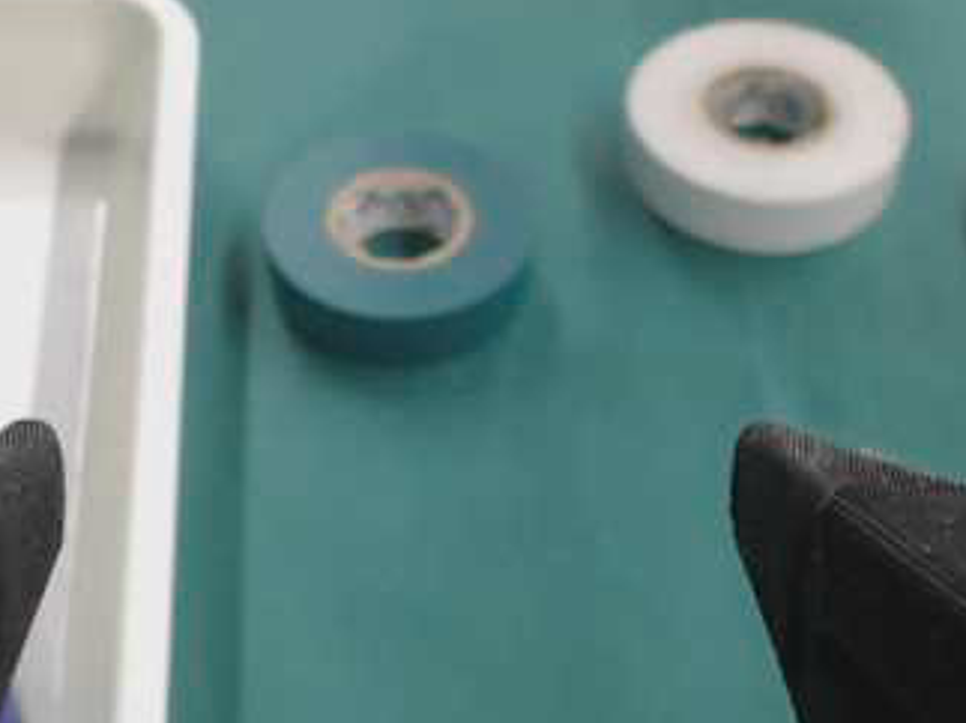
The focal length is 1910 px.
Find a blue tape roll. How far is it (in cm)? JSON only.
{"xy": [393, 234], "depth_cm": 51.4}
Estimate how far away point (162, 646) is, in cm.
37.8
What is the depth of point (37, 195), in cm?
52.5
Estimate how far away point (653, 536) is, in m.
0.449
